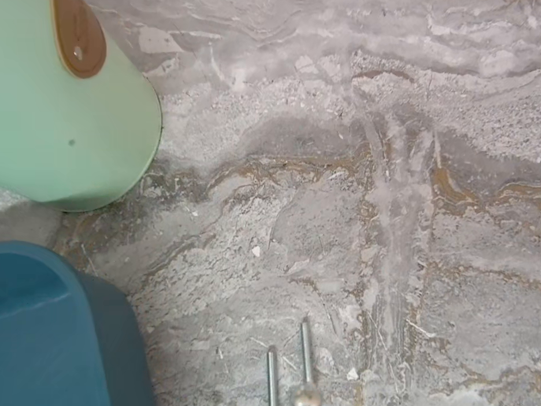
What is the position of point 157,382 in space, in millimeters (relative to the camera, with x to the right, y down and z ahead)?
(-65, 99, 235)

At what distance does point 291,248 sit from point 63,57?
0.147 metres

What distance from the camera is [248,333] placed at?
0.232 m

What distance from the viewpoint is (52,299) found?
0.849 ft

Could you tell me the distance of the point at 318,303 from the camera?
8.99 inches

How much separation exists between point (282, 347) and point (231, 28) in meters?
0.210

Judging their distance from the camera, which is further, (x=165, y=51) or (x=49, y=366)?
(x=165, y=51)

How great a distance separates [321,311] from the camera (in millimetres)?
227

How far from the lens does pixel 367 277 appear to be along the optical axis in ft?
0.744

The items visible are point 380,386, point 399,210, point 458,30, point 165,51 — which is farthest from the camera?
point 165,51

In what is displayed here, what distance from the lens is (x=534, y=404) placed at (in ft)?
0.631

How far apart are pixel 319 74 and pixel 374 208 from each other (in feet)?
0.313

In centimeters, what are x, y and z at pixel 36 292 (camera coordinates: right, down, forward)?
(-14.2, 5.2, 25.4)

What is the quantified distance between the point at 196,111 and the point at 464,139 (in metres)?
0.179

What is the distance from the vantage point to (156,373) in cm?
23.7

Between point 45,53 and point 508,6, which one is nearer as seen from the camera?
point 45,53

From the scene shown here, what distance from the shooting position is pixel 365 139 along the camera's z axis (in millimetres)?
249

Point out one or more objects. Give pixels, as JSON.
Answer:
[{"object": "screw", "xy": [307, 401]}]
